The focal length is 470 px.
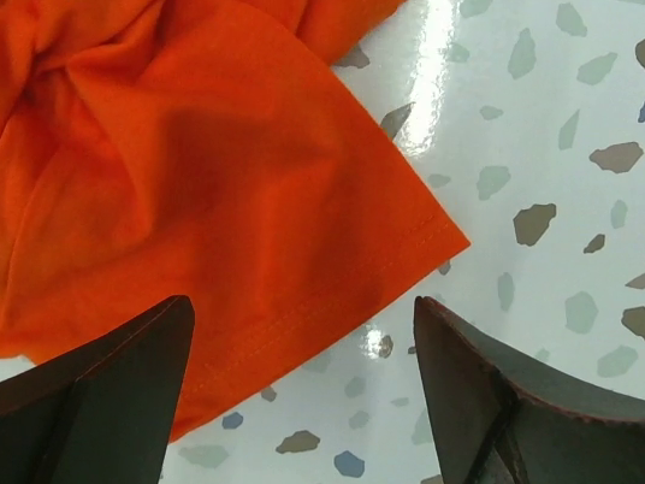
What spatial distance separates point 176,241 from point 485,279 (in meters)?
0.123

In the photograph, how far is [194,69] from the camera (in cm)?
15.3

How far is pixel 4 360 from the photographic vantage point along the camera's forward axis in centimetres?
19.1

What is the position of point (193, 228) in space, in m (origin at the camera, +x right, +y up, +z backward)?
(-0.047, 0.005, -0.172)

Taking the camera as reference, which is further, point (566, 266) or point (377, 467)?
point (377, 467)

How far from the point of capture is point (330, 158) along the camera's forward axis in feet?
0.545

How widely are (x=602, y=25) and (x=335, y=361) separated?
0.165 metres

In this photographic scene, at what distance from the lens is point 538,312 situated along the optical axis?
197 mm

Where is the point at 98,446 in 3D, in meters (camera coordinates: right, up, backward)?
(-0.041, -0.038, -0.087)

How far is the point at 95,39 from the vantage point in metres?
0.148

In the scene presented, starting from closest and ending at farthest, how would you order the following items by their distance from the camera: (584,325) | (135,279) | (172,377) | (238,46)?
(172,377) → (238,46) → (135,279) → (584,325)

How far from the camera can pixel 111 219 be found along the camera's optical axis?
165 mm

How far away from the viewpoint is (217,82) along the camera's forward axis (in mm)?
154

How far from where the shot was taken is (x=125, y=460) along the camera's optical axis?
0.099 metres

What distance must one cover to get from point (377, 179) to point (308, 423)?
0.110 meters

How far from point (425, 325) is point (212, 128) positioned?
0.094m

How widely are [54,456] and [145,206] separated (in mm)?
98

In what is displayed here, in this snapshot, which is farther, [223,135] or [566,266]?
[566,266]

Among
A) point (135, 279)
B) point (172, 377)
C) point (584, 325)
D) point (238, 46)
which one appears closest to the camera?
point (172, 377)

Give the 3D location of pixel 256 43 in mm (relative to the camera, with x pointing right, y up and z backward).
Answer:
(-21, 64, -151)

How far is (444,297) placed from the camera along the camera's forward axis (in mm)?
193

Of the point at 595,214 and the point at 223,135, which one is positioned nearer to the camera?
the point at 223,135

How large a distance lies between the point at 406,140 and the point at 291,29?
5.8cm
